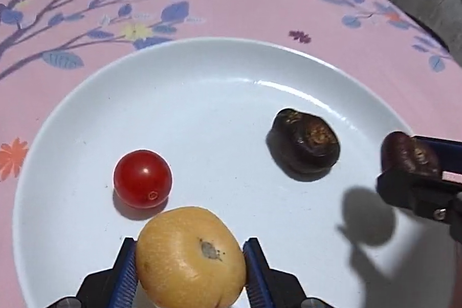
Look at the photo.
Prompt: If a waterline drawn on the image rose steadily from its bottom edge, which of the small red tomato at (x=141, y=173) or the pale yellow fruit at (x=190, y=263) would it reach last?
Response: the small red tomato

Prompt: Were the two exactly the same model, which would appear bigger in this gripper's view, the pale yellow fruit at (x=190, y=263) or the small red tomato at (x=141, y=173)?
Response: the pale yellow fruit

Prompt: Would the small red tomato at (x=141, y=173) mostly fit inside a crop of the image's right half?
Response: no

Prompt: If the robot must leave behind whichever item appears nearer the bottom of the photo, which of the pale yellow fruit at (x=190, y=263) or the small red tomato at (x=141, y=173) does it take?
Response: the small red tomato

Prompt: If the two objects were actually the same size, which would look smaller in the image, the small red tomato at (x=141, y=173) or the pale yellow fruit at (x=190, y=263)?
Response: the small red tomato

